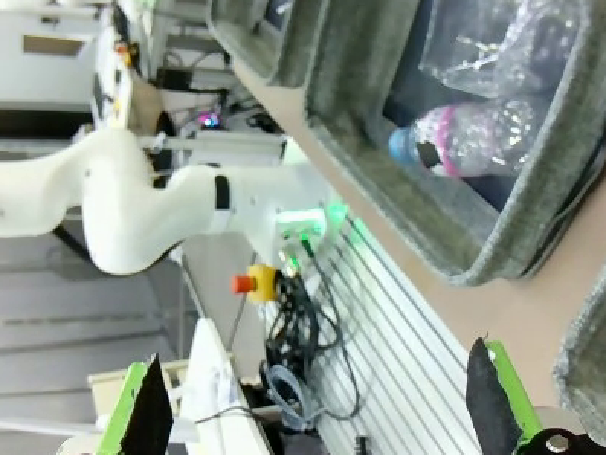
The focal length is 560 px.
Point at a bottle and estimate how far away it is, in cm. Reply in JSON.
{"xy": [470, 138], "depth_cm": 39.2}
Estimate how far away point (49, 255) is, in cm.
401.0
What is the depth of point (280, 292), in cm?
106.4
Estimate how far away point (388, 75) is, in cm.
55.1
